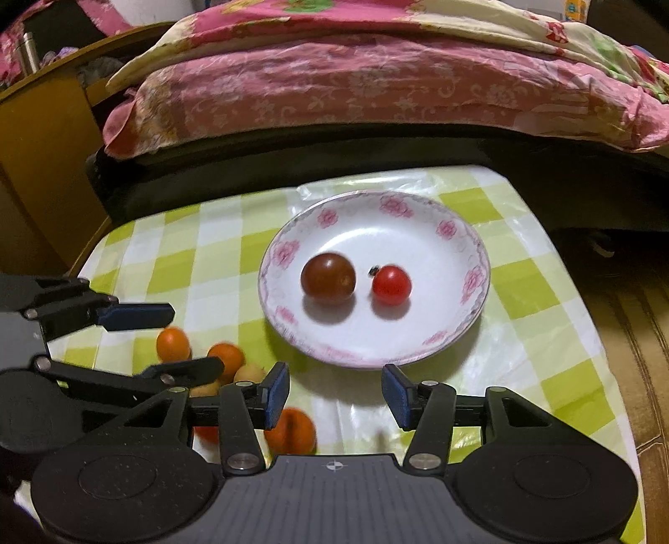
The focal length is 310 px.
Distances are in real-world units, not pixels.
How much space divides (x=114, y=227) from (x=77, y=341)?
0.709 ft

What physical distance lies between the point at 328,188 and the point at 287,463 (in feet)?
1.056

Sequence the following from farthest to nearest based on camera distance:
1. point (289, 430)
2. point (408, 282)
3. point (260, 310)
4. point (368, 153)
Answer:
point (368, 153) > point (260, 310) > point (408, 282) > point (289, 430)

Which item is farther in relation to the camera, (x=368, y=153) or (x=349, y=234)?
(x=368, y=153)

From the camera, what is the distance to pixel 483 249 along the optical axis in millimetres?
222

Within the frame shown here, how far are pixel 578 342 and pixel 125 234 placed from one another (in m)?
0.528

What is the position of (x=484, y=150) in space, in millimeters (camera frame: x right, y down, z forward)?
(179, -178, 321)

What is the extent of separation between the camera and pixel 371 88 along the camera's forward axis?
0.285 m

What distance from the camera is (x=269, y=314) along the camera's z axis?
0.703ft

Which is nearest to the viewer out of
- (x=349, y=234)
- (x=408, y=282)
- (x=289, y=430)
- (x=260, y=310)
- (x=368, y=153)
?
(x=289, y=430)

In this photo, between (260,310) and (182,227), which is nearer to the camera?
(260,310)

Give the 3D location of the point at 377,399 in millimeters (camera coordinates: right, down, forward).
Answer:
(27, 71, 203)

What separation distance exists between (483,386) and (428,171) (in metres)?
0.252

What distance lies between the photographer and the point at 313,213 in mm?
283

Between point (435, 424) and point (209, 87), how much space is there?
392 millimetres

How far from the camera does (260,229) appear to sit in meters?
0.321

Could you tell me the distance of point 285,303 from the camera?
0.239 metres

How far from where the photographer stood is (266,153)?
333 millimetres

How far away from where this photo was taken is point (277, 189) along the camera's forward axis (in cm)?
34.4

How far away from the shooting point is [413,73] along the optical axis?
27.0 centimetres

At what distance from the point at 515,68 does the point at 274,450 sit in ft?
1.470

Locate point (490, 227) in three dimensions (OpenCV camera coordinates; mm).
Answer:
(152, -67, 280)

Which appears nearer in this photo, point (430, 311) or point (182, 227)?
point (430, 311)
